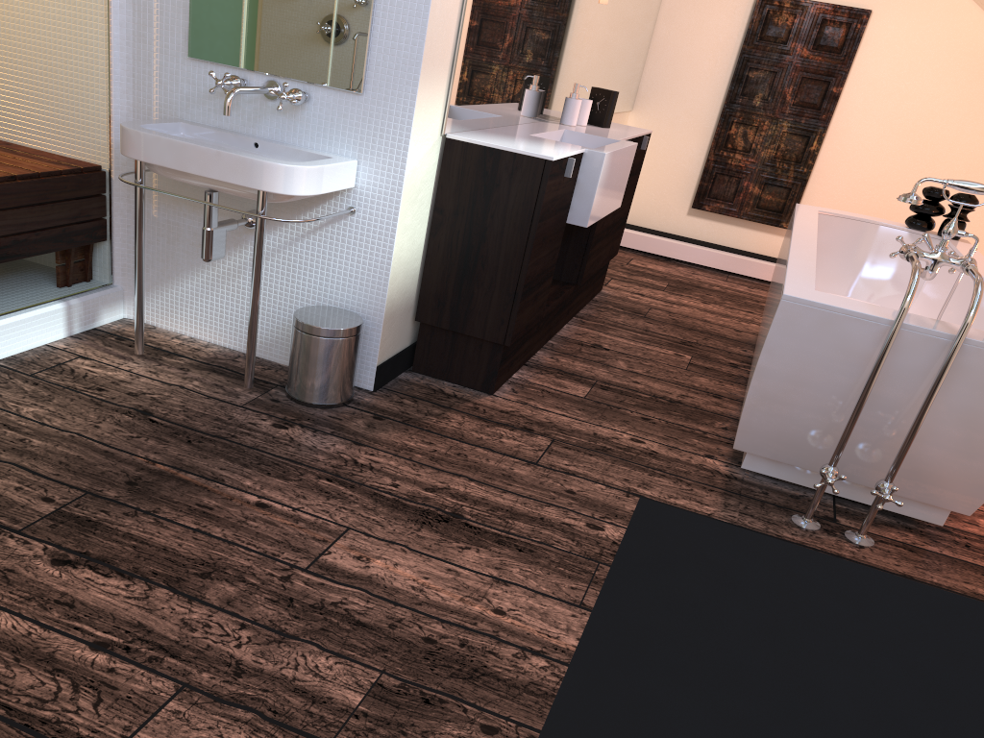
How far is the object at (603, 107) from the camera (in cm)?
391.2
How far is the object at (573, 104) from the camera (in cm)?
369.9
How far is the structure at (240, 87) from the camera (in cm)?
249.0
